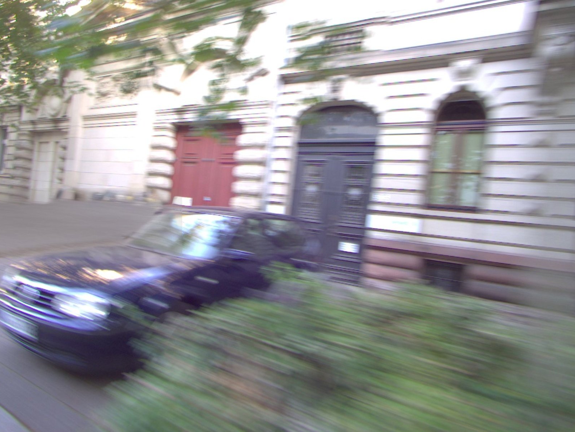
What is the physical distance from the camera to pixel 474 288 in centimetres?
657

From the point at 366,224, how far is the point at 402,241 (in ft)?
3.24

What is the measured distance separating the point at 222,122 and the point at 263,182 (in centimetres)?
510

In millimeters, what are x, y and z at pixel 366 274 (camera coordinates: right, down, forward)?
(1678, 1181, 7523)

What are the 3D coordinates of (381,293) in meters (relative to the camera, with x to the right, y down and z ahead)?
(1.92, 1.52, 7.29)

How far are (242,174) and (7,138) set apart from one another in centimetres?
1478

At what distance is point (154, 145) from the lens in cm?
1090

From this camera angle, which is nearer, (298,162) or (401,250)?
(401,250)

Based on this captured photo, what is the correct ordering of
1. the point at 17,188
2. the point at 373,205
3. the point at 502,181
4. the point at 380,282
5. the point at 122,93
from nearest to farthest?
the point at 122,93 → the point at 502,181 → the point at 380,282 → the point at 373,205 → the point at 17,188

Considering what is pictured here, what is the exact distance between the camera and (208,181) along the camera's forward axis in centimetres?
1033

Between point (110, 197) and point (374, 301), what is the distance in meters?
9.54

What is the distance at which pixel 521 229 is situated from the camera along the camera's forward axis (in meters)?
6.37

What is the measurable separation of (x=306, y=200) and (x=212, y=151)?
3.04 meters

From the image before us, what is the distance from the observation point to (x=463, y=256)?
22.2ft

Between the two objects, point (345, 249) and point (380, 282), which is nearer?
point (380, 282)

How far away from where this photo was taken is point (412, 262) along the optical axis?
280 inches

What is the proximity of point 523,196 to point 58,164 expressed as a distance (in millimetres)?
14767

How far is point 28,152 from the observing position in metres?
15.1

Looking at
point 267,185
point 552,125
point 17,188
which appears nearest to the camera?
point 552,125

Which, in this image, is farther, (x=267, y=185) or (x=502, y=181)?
(x=267, y=185)

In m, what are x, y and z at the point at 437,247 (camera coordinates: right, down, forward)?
(2.92, 0.60, 6.96)

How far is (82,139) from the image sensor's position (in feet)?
42.5

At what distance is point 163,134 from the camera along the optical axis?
10896 mm
